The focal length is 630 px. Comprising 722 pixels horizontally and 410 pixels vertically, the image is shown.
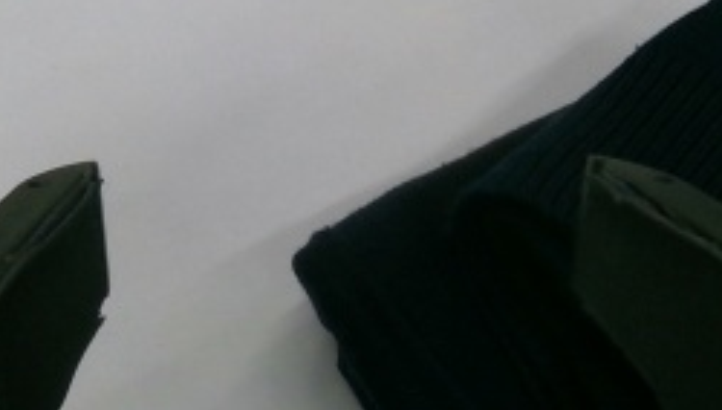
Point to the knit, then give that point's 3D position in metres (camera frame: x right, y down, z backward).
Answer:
(503, 319), at (0.032, 0.026, -0.151)

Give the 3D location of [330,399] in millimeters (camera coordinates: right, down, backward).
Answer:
(-8, 48, -159)

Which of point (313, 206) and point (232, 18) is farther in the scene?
point (232, 18)

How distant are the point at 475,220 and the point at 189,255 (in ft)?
0.261

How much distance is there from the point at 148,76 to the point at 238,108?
37mm

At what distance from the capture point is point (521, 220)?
0.143 m

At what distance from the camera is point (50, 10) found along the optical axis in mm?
230

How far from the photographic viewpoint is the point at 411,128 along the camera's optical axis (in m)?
0.213

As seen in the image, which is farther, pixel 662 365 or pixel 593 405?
pixel 593 405

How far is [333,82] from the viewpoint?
8.73 inches

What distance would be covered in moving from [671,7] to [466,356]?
18.9cm

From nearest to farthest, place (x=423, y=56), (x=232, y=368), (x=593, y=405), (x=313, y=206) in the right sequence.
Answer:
(x=593, y=405) → (x=232, y=368) → (x=313, y=206) → (x=423, y=56)

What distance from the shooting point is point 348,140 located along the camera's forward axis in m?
0.207

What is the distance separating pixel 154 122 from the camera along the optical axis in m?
0.203

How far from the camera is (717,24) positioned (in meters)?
0.188

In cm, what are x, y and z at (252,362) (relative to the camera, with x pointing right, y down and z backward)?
(-2.8, 4.0, -16.1)

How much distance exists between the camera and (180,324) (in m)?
0.165
